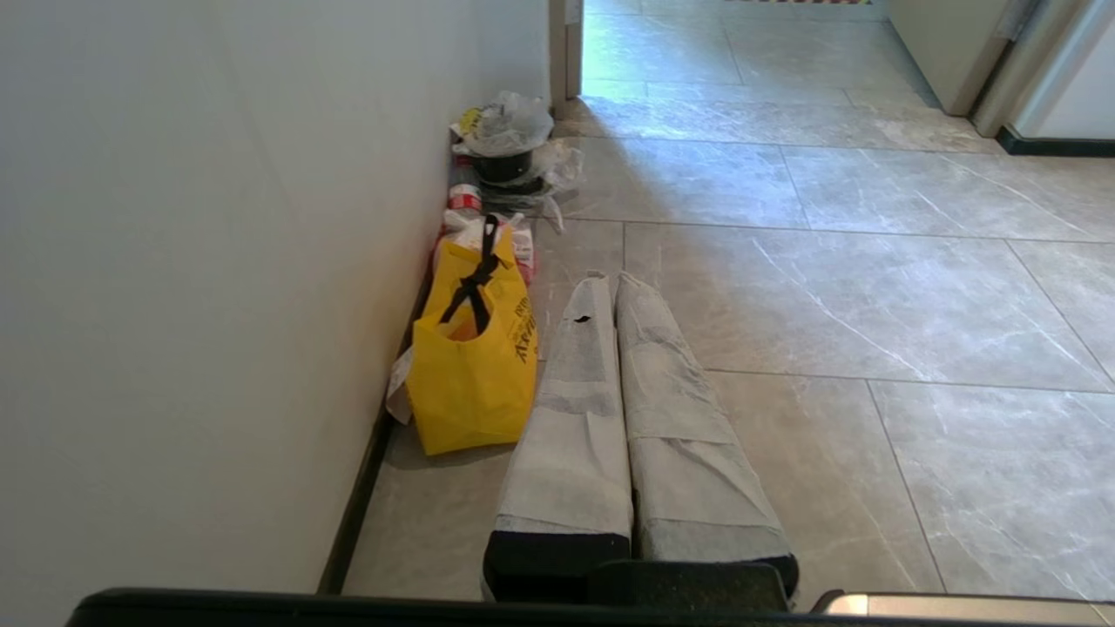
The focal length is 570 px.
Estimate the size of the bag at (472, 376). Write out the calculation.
Actual size ≈ 28.7 cm
Edge pixels: (472, 251), (472, 447)
Apparent size = 447 - 251 = 196 px
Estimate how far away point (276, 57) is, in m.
0.56
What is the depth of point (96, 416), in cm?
37.0
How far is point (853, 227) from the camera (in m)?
1.26
